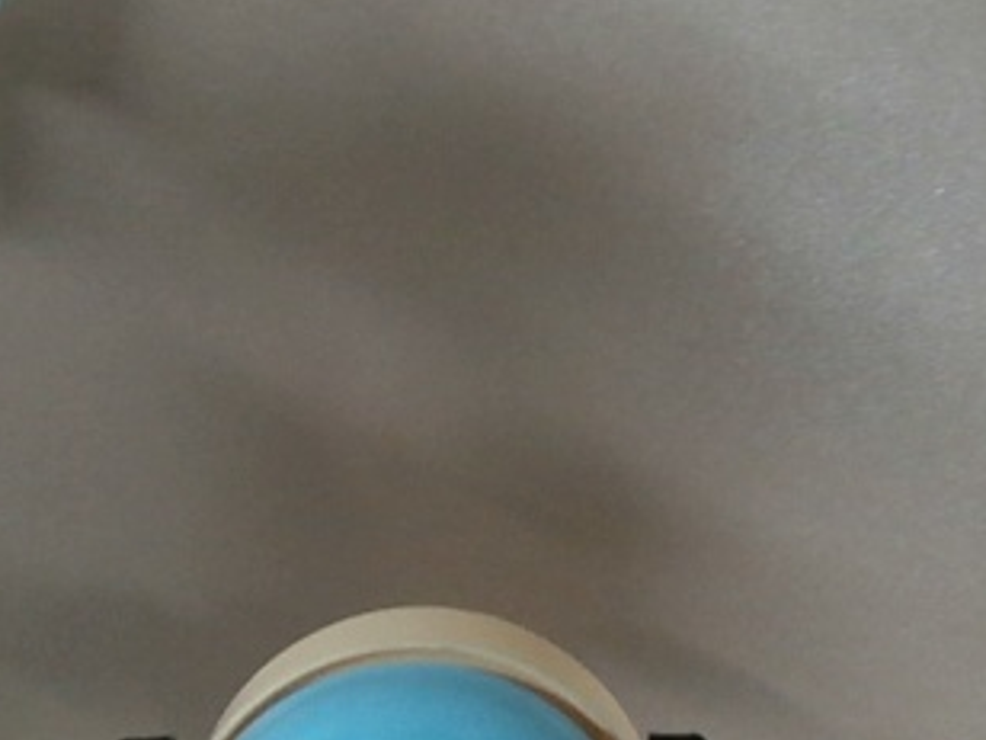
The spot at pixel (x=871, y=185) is 0.000 m above the tabletop.
